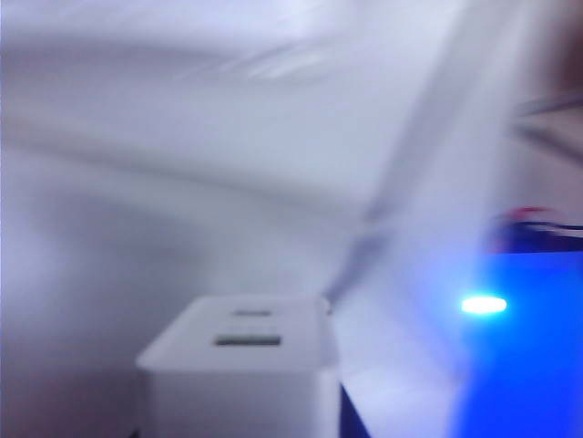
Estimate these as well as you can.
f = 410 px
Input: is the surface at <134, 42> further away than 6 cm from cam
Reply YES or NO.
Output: YES
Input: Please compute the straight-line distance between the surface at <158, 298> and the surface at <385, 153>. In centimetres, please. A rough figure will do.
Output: 9 cm
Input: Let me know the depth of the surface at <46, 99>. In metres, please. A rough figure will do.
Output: 0.11 m
